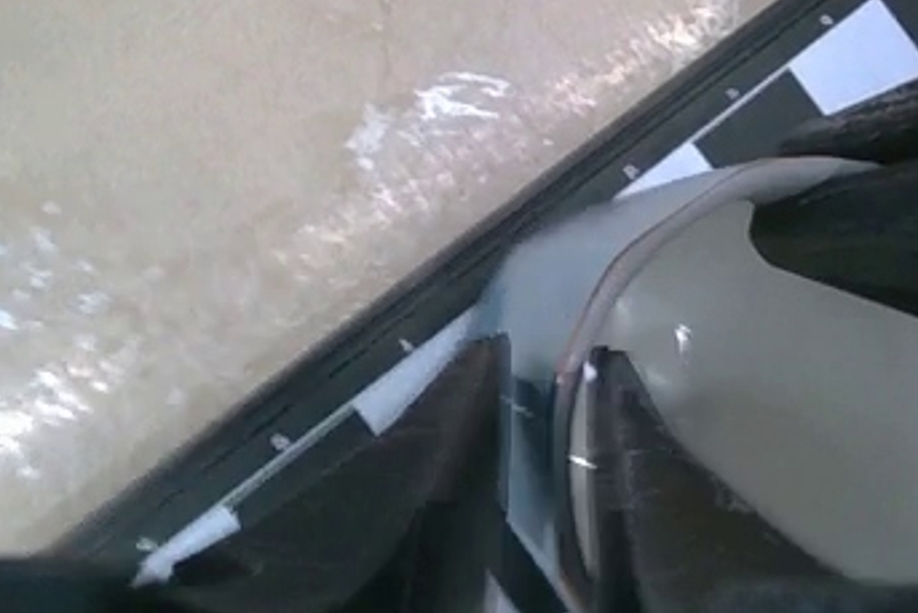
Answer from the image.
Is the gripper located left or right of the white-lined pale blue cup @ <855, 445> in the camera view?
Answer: left
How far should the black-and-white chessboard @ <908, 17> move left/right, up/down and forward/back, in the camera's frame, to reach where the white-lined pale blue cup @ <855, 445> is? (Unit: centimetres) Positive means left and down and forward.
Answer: 4.2, 9.4, -11.3
